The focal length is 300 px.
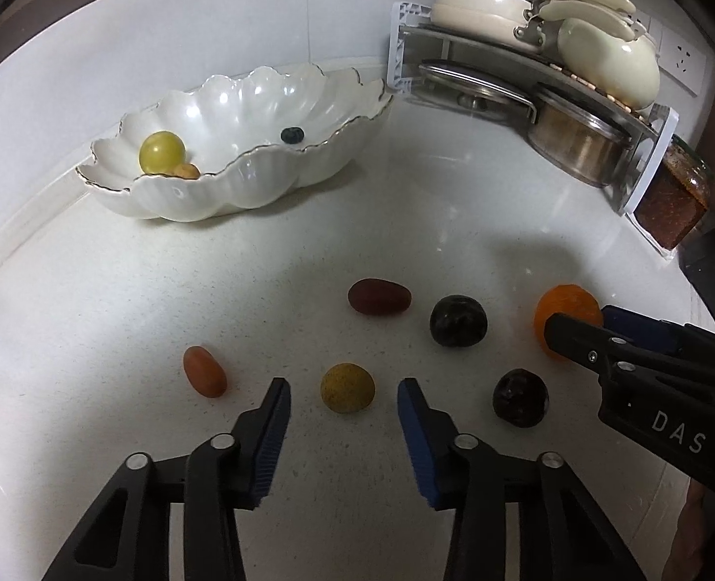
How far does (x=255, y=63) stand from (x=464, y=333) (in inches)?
16.30

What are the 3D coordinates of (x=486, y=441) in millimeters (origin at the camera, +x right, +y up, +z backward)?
(61, -69, -120)

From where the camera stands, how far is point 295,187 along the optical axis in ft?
0.620

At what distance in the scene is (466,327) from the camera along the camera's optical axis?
5.36 inches

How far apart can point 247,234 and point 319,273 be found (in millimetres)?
63

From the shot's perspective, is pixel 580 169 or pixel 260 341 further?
pixel 580 169

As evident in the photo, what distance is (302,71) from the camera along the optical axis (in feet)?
0.933

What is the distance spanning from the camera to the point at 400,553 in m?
0.088

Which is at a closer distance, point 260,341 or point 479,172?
point 260,341

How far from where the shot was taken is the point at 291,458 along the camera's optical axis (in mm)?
113

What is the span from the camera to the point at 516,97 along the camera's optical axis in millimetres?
296

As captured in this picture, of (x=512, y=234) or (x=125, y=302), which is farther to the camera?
(x=512, y=234)

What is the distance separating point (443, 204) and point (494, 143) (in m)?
0.189

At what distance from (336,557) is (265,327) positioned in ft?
0.387

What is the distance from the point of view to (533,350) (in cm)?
15.0

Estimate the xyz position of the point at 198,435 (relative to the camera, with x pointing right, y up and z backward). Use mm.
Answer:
(-74, -67, -115)

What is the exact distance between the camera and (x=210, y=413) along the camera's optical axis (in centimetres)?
12.2
